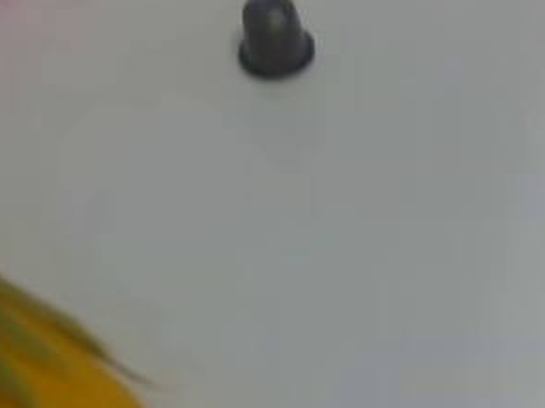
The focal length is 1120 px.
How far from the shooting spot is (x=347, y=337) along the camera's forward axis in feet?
1.448

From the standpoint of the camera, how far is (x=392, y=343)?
43.6cm

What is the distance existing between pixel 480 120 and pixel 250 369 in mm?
158

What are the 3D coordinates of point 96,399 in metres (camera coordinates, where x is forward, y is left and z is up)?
(0.412, 0.063, -0.070)

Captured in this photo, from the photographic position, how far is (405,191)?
48.4cm

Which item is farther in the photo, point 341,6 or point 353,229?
point 341,6

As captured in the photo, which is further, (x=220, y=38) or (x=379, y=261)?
(x=220, y=38)

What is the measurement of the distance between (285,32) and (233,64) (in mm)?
41

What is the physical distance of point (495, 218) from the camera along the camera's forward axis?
0.468 meters

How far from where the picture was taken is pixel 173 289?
1.536ft

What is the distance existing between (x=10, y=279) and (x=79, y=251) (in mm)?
30

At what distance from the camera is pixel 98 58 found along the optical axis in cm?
55.9

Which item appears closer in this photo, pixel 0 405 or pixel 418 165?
pixel 0 405

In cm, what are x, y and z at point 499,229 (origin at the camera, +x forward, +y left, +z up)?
(46.4, -9.4, -1.0)

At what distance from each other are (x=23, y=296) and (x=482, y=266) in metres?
0.181

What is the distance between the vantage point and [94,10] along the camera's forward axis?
1.907 feet

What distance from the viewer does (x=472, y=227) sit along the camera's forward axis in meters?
0.467

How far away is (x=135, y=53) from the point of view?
1.831 feet

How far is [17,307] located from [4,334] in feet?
0.046

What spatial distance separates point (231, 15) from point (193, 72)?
40 millimetres

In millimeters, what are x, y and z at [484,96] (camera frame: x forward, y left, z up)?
(513, -97, 50)
